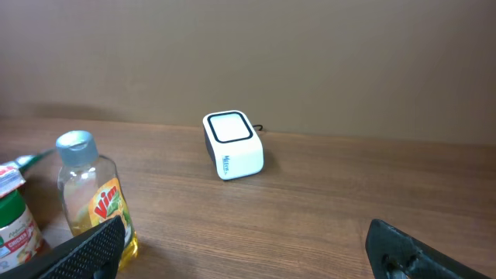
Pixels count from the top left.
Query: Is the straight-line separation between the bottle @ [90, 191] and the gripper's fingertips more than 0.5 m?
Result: no
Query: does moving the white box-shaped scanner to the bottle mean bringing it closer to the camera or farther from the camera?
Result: closer
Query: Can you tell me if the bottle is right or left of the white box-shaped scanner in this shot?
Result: left
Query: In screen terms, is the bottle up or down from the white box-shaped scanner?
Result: down
